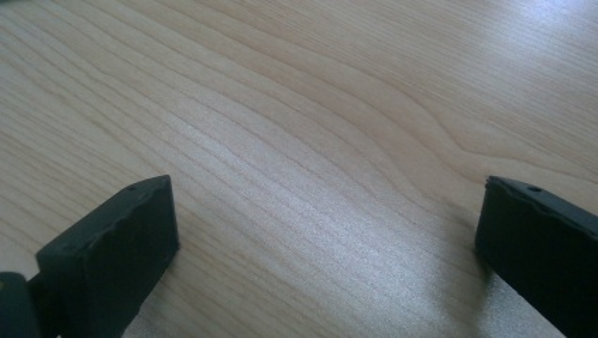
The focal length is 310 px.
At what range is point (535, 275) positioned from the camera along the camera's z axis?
0.068 meters

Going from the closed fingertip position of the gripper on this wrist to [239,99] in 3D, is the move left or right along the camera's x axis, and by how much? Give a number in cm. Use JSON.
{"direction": "left", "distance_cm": 3.2}

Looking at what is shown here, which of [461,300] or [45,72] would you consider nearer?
[461,300]

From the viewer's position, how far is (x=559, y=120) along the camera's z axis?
0.118 meters

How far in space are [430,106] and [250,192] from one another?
78 millimetres

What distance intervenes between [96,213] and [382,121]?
9.6cm

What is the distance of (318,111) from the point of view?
119mm

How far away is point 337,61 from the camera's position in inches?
5.15

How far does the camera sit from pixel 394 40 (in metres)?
0.137

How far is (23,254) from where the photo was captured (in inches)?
3.80

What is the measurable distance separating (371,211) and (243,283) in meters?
0.047

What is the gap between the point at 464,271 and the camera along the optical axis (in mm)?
94

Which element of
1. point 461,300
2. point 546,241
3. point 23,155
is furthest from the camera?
point 23,155

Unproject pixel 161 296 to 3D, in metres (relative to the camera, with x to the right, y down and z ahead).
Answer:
(-0.041, 0.038, 0.091)

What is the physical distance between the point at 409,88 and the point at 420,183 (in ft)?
0.139

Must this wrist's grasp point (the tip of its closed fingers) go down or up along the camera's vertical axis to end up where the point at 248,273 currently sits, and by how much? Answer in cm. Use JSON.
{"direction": "down", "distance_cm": 2.6}

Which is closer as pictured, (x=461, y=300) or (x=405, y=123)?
(x=461, y=300)

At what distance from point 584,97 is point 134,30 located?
0.637ft

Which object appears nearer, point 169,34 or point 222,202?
point 222,202

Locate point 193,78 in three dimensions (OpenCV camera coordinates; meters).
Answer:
(-0.043, -0.038, 0.127)

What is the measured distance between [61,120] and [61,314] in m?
0.094

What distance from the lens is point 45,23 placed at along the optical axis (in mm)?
142

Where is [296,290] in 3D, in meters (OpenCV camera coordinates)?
(0.000, 0.037, 0.092)

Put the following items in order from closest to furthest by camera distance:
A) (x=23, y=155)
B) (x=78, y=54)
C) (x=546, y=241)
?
(x=546, y=241)
(x=23, y=155)
(x=78, y=54)

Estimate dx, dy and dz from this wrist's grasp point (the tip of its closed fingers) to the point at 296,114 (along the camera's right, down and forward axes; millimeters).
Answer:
(-9, -27, 6)

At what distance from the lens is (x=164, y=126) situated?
11.7cm

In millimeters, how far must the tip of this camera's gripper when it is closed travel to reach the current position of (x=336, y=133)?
21
